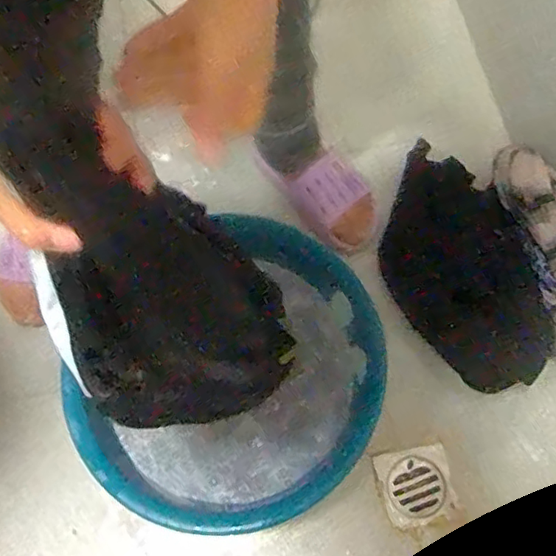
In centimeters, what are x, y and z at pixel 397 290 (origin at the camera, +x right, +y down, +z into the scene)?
(16.9, 1.7, 82.9)

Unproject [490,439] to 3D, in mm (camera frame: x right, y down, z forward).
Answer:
(282, 215, 778)

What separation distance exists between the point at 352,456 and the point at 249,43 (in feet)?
1.615

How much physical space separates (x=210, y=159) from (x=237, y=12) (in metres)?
0.597

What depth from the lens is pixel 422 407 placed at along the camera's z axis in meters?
0.790

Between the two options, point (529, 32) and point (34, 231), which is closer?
point (34, 231)

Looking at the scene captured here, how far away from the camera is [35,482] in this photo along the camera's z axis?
0.807 meters

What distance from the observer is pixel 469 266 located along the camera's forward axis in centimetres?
79.6

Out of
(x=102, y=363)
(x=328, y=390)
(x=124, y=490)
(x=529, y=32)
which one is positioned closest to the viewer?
(x=102, y=363)

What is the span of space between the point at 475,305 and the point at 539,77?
13.11 inches

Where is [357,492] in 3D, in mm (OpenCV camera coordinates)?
(103, 279, 761)

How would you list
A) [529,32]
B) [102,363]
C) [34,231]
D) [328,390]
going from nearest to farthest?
[34,231]
[102,363]
[328,390]
[529,32]

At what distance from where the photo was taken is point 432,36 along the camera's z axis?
989 millimetres

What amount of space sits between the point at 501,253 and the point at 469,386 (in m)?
0.185

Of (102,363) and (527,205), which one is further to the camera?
(527,205)

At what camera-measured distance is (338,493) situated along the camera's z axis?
0.762 metres

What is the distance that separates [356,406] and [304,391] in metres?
0.074

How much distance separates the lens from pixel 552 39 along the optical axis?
2.535 feet

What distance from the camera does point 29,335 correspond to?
0.917m

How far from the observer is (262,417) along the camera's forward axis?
2.382ft

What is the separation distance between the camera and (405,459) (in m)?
0.771

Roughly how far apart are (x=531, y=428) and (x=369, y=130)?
19.73 inches
